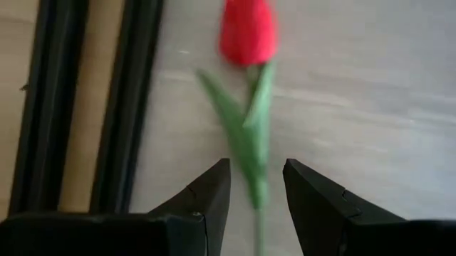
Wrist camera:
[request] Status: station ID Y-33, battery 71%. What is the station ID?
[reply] The station ID is Y-33.
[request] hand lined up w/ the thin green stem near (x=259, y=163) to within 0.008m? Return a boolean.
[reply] False
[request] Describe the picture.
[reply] A red tulip with green leaves lies on a pale greyish surface between two black gripper jaws, with two dark bars over a tan area at the left.
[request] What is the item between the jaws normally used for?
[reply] Decoration.
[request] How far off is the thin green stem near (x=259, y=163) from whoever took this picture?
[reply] About 0.150m
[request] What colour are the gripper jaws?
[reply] The gripper jaws are black.
